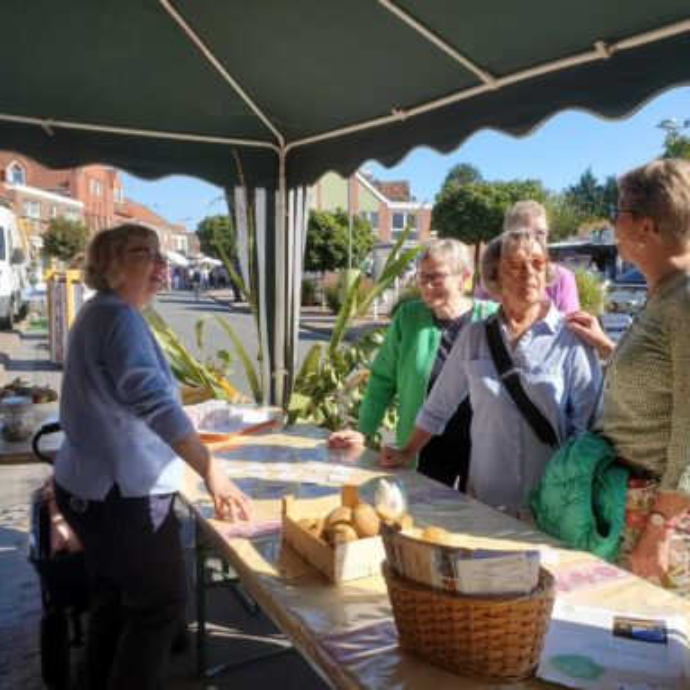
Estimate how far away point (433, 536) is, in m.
1.577
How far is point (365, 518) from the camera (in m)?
1.691
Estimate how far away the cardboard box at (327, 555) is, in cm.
163.9
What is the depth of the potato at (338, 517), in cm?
169.2
